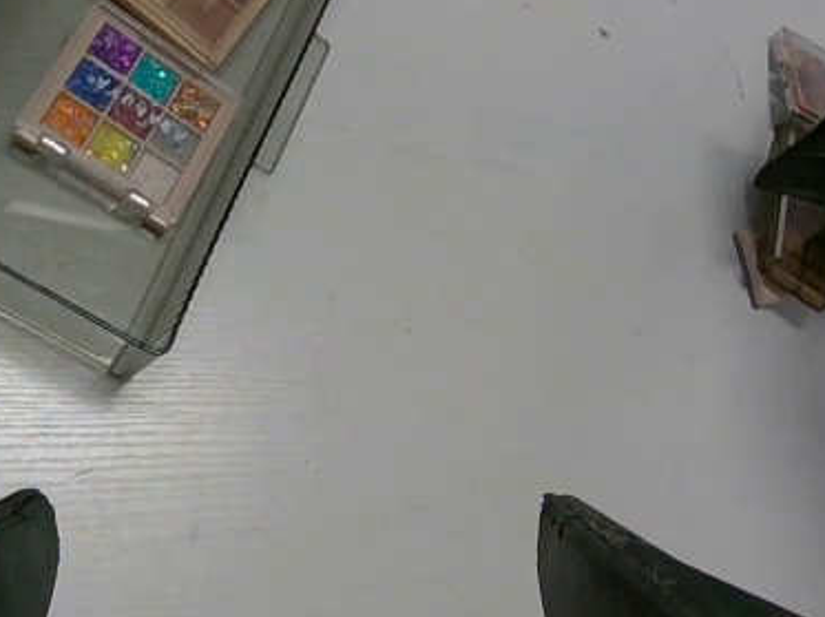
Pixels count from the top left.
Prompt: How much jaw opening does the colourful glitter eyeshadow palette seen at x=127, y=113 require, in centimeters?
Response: 7.2 cm

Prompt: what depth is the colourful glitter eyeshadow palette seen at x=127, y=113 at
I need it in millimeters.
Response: 353 mm

